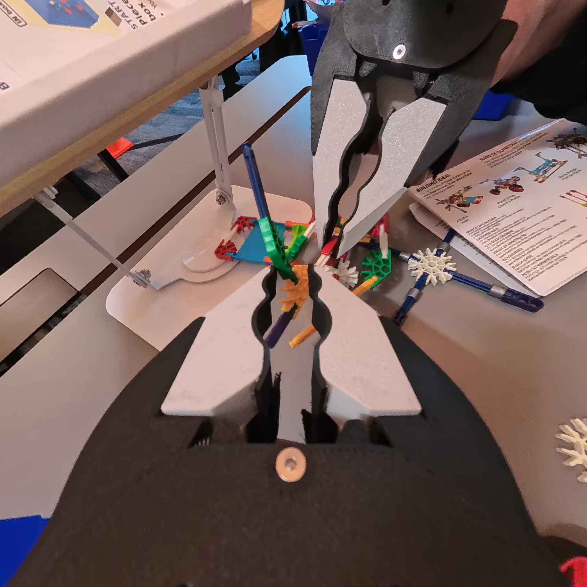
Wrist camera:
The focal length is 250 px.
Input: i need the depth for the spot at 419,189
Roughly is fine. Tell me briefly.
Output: Looks like 25 centimetres.
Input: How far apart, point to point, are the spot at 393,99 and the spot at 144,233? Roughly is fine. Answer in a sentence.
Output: That's roughly 33 centimetres.
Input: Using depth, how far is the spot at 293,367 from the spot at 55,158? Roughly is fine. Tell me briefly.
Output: Straight line: 19 centimetres.
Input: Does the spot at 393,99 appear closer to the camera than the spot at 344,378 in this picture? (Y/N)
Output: N.
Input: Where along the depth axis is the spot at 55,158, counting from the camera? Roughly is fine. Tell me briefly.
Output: Looks like 12 centimetres.
